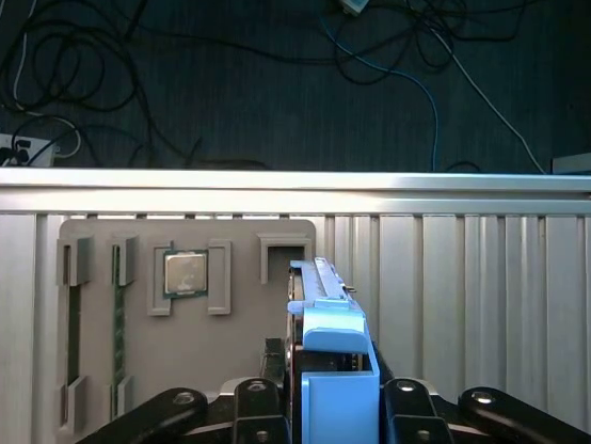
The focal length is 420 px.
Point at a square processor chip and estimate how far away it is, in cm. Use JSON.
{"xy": [185, 275], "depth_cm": 33.8}
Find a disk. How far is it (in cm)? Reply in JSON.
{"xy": [329, 359], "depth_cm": 11.7}
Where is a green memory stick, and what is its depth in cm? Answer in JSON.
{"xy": [121, 327], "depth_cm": 33.2}
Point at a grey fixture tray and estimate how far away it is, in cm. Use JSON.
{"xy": [246, 342], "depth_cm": 34.8}
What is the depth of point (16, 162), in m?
1.104
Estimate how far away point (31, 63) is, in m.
1.152
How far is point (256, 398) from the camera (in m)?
0.101
